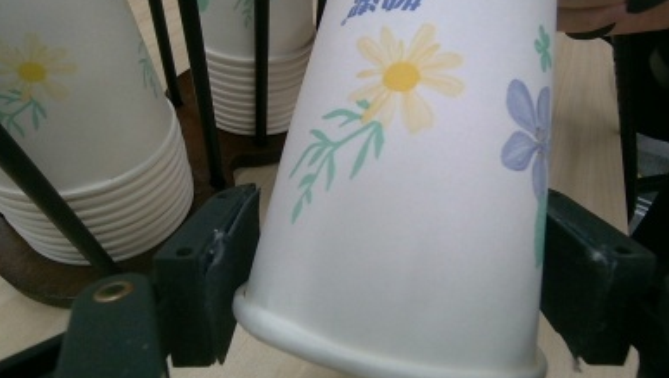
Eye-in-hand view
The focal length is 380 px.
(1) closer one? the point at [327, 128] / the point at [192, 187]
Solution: the point at [327, 128]
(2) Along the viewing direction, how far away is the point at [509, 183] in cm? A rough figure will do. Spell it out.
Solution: five centimetres
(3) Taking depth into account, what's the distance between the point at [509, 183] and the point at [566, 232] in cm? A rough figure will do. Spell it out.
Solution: two centimetres
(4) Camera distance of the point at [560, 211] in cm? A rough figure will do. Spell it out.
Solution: seven centimetres
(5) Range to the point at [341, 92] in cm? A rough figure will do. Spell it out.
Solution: six centimetres
